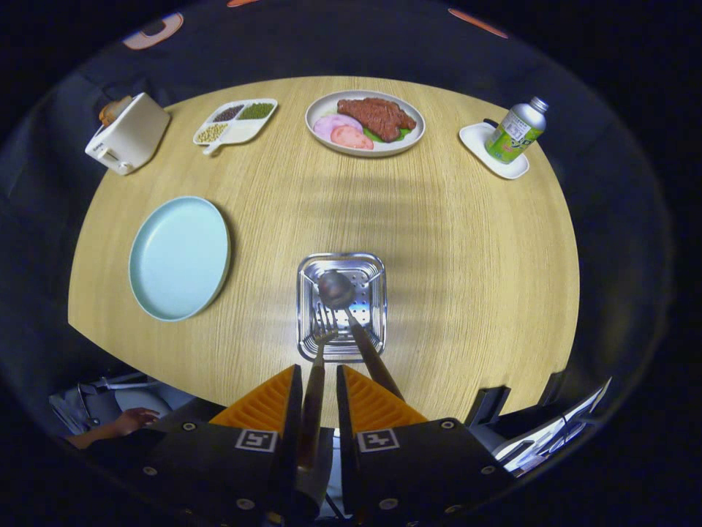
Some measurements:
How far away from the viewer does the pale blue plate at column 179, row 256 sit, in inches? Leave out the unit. 11.9
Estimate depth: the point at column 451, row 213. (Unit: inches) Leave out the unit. 12.9
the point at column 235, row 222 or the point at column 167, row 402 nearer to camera point at column 235, row 222
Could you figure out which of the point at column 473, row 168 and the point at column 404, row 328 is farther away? point at column 473, row 168
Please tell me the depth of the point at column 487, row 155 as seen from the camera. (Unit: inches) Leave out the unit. 13.7
